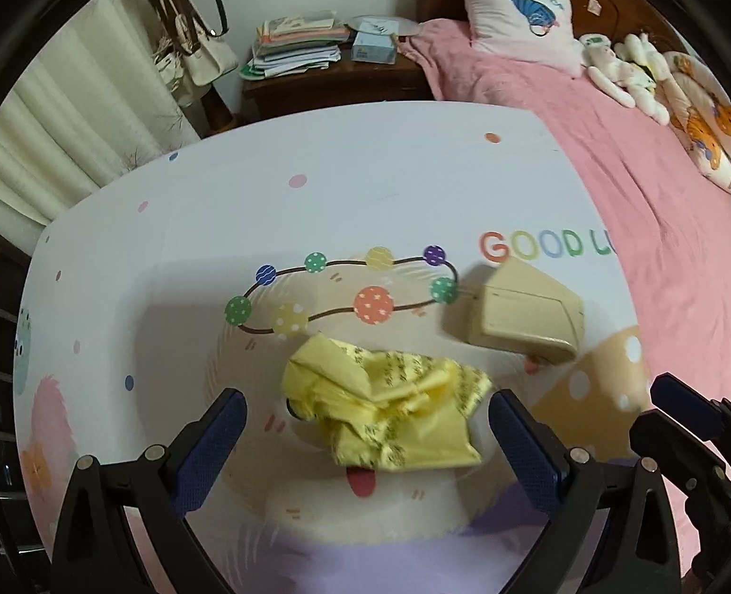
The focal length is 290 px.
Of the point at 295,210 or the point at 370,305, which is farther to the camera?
the point at 295,210

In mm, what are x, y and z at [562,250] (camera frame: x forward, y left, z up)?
(154, -126, 31)

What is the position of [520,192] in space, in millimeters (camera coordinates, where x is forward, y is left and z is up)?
(171, -106, 73)

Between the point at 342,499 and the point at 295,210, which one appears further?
the point at 295,210

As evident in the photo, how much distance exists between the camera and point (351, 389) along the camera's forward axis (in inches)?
3.75

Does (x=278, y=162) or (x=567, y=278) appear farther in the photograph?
(x=278, y=162)

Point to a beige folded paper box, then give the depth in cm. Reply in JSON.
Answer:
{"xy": [526, 316], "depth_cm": 11.7}

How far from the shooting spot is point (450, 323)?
14.3 centimetres

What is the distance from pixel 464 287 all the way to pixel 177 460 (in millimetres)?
148

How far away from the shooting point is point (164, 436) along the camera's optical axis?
0.128 meters

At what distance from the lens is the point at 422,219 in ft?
0.542

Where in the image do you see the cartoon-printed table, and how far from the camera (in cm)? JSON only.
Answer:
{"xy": [176, 236], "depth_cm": 17.4}

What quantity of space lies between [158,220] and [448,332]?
0.222 metres

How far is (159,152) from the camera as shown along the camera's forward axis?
1.338 feet

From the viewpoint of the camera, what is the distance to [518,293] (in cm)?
12.1

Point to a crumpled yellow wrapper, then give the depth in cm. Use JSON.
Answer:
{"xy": [389, 399], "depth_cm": 9.2}

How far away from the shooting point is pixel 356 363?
10.2 centimetres

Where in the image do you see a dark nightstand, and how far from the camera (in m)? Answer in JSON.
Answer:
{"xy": [328, 80], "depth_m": 0.548}

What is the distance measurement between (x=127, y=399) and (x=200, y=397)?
6.8 cm

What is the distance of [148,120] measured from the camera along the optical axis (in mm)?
358

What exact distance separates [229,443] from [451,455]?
7.7cm
